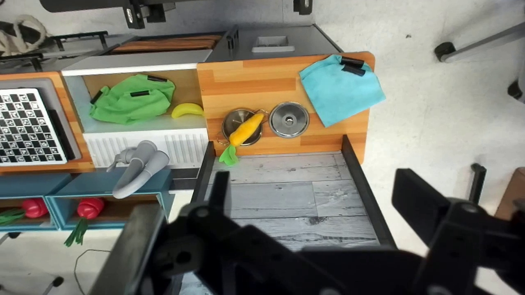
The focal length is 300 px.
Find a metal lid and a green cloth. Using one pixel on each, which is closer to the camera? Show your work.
Metal lid: at (288, 120), depth ≈ 72.4 cm
Green cloth: at (119, 107), depth ≈ 82.1 cm
Depths: 72.4 < 82.1
Closer: metal lid
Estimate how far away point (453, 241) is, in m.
0.081
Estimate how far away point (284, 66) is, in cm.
67.1
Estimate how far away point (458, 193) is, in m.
1.440
